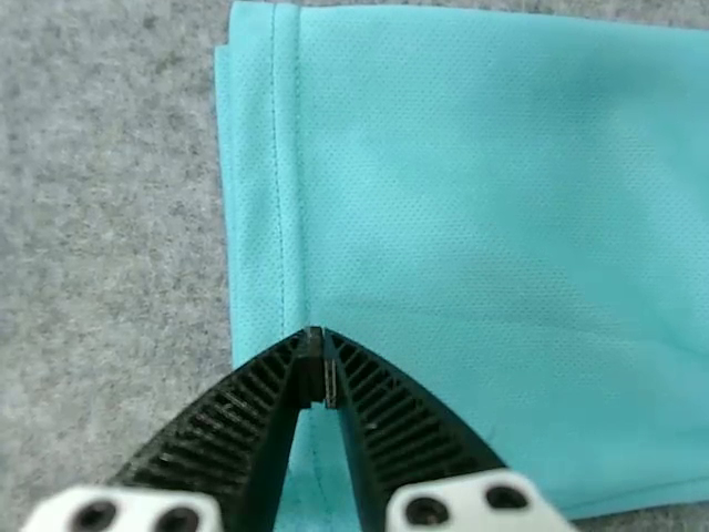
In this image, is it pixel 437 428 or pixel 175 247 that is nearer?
pixel 437 428

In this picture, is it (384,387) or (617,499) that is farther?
(617,499)

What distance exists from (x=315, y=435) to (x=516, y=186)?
9.3 cm

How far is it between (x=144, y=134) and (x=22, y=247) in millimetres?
49

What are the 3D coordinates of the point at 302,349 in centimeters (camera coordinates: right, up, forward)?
(-0.9, -2.1, 11.9)

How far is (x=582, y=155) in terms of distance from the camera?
0.154 m

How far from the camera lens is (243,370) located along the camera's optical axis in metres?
0.108

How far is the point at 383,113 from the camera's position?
0.499 ft

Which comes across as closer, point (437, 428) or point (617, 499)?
point (437, 428)

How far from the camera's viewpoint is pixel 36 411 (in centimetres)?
14.7

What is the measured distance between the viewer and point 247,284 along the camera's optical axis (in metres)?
0.147

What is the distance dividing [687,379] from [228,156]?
0.150 metres

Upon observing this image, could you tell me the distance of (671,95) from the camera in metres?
0.153

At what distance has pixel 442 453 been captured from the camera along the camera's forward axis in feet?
0.272

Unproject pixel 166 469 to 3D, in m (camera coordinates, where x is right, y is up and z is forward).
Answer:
(-0.028, -0.034, 0.082)

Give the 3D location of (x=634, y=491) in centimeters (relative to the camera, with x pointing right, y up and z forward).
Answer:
(8.3, -6.5, 14.2)

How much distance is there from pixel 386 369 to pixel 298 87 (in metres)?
0.089

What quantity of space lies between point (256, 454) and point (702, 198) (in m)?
0.149

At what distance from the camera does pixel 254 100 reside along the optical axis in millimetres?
149

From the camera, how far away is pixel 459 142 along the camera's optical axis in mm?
152

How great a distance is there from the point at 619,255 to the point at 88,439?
0.543 ft
